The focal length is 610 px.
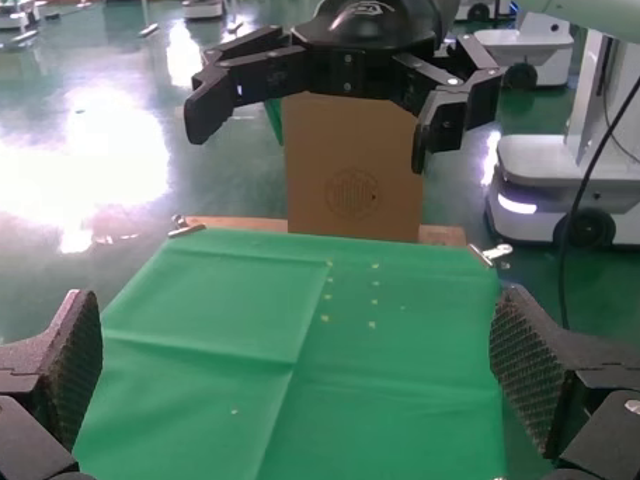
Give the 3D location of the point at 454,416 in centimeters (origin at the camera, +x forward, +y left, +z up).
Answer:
(77.5, -16.6, -22.2)

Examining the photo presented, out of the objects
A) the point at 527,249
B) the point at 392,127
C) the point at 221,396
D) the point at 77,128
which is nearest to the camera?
the point at 221,396

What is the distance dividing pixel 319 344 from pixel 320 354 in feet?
0.064

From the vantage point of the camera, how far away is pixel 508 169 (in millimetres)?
2292

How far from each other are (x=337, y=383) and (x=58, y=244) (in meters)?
1.896

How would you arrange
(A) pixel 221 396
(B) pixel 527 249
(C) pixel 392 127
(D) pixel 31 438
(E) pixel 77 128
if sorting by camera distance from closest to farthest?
(D) pixel 31 438, (A) pixel 221 396, (C) pixel 392 127, (B) pixel 527 249, (E) pixel 77 128

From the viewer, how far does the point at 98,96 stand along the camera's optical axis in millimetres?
3891

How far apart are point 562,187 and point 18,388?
7.653 feet

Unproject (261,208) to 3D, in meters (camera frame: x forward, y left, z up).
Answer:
(2.694, 0.262, 0.137)

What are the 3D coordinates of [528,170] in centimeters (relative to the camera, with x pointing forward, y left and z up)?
(227.9, -73.4, 24.4)

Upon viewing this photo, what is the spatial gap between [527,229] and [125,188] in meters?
1.740

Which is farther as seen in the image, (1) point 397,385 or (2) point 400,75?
(1) point 397,385

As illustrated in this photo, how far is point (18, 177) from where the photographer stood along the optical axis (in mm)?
2853

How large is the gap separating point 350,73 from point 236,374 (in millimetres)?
553

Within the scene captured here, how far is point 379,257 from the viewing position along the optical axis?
1.091m

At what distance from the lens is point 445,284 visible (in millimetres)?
1033

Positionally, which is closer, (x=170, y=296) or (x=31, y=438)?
(x=31, y=438)

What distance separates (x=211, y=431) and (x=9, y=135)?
124.65 inches

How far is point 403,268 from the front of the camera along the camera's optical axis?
1068 millimetres

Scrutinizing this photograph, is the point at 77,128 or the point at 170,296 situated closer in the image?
the point at 170,296

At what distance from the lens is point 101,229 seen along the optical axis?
2.475 metres

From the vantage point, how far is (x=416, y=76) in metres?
0.314

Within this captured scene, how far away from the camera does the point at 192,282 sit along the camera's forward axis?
38.28 inches
